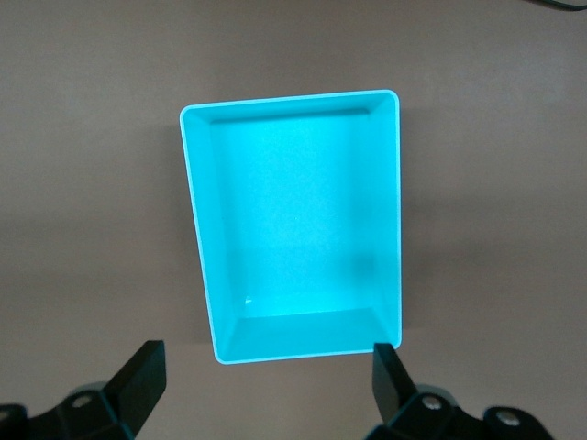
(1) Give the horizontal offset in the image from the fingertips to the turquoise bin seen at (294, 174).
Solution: right by 1.2 cm
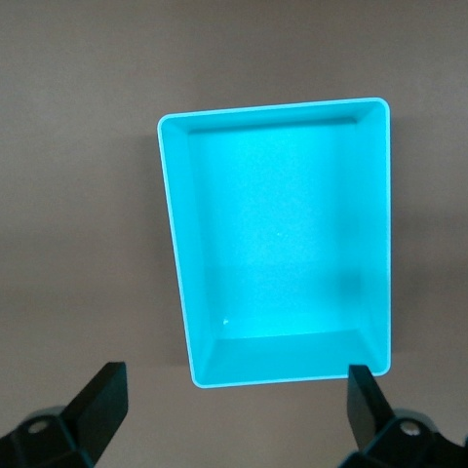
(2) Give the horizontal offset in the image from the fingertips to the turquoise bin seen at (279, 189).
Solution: right by 2.9 cm
